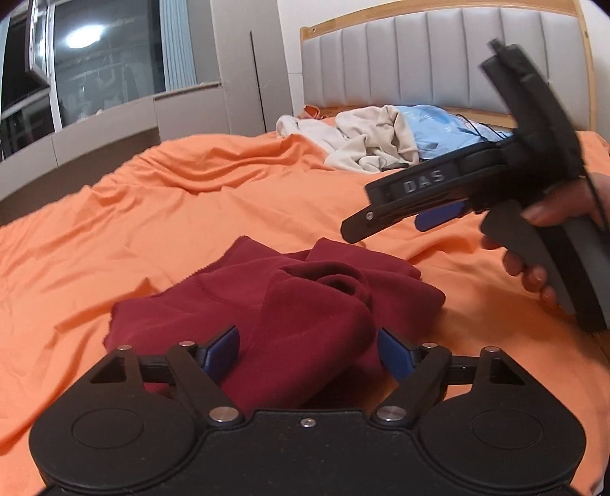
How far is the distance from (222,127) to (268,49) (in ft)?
2.301

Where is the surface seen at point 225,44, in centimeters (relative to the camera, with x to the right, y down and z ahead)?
(-55.7, -145.3, 142.3)

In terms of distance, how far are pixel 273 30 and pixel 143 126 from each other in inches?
46.01

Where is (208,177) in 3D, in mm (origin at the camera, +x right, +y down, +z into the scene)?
(-291, -249, 762)

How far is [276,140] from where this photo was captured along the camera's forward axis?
80.9 cm

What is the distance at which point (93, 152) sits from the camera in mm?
1252

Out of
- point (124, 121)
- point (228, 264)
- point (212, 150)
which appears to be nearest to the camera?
point (228, 264)

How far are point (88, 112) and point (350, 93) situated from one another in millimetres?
2094

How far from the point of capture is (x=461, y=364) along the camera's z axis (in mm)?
88

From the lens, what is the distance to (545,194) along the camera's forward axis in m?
0.130

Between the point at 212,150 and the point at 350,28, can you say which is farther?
the point at 350,28

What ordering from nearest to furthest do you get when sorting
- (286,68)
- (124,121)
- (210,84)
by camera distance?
1. (124,121)
2. (210,84)
3. (286,68)

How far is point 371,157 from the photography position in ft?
2.182

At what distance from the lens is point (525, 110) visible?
4.30 inches

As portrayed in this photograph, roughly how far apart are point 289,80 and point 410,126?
1.572 m

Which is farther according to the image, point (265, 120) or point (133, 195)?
point (265, 120)

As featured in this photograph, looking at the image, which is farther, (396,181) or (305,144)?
(305,144)

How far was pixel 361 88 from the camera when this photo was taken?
1131 millimetres

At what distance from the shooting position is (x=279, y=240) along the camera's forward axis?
433 mm

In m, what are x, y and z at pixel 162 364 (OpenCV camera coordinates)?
(-0.052, 0.036, 0.087)

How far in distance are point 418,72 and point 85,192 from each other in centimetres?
127.4

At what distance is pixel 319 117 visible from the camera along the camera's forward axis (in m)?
1.370

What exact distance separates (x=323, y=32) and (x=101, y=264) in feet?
5.014
